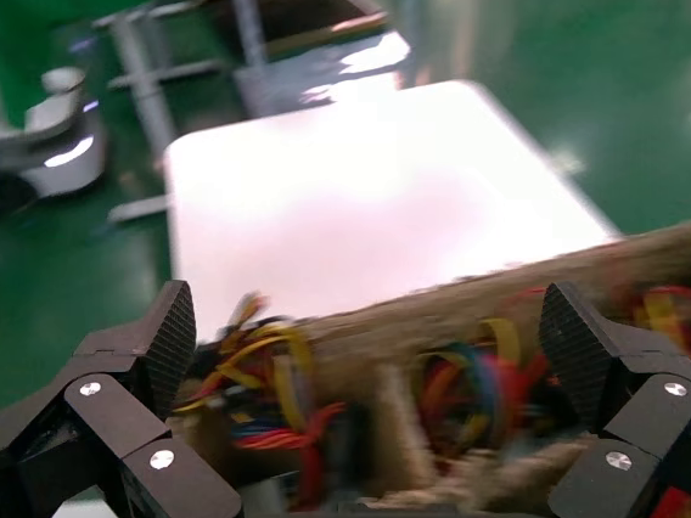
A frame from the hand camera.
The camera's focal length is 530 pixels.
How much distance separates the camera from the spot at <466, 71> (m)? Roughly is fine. It's 2.20 meters away.
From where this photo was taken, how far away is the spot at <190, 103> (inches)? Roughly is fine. It's about 99 inches away.
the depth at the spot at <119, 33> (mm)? Close to 1467 millimeters.
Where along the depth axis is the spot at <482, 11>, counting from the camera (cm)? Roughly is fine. The spot at <482, 11> sits about 255 centimeters away.
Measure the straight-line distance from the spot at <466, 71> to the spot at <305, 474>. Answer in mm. I'd say 2163 millimeters.
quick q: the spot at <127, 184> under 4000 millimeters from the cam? Yes
